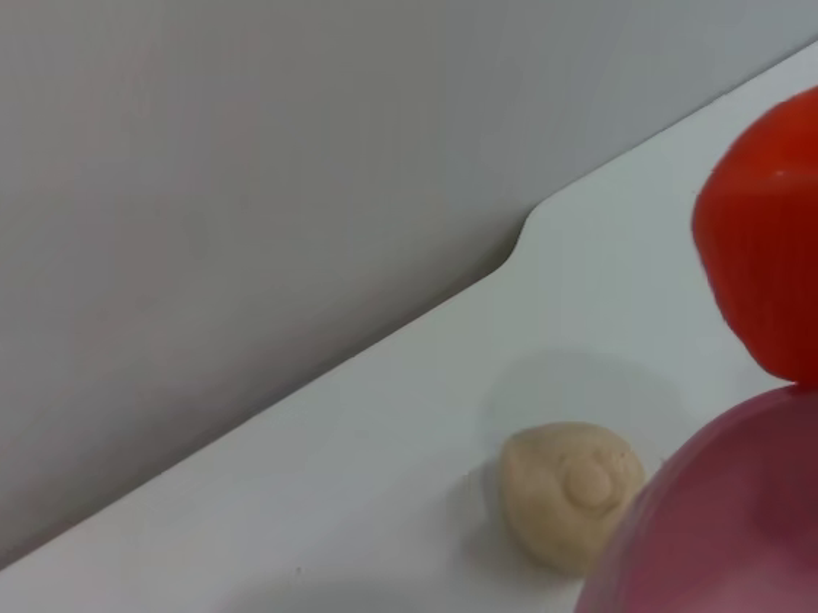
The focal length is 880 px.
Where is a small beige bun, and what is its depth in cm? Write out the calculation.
Location: (570, 490)
Endpoints: (523, 547), (597, 426)
Size in the image = √((597 − 523)² + (547 − 426)²) = 142 px
Physical size ≈ 5.6 cm
Distance = focal length × physical size ÷ size in the image = 880 × 5.6 ÷ 142 = 34.7 cm
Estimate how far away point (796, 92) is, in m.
0.557
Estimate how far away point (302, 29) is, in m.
0.324
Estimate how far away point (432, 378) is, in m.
0.426
